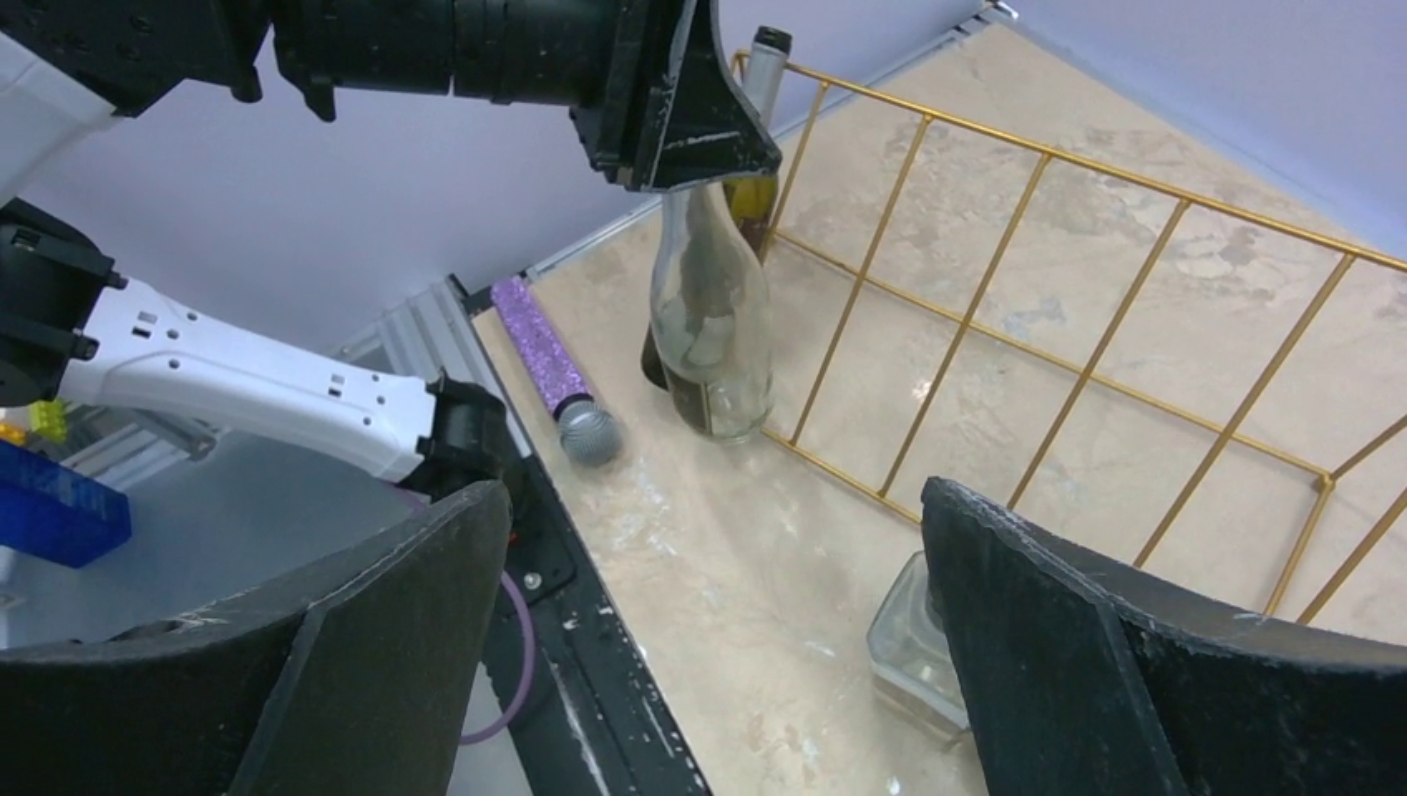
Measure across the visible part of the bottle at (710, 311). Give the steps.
Real size ≈ 7.6 cm
Opposite edges: (650, 314), (768, 309)
Size in pixels = sqrt((768 - 650)^2 + (314 - 309)^2) = 118 px
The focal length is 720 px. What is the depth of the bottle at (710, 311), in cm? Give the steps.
Depth = focal length * real size / size in pixels = 720 * 7.6 / 118 = 46.4 cm
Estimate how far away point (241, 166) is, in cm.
60.5
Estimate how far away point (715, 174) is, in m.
0.34
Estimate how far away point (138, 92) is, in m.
0.25
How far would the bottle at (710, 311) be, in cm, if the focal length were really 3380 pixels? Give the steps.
Depth = focal length * real size / size in pixels = 3380 * 7.6 / 118 = 217.7 cm
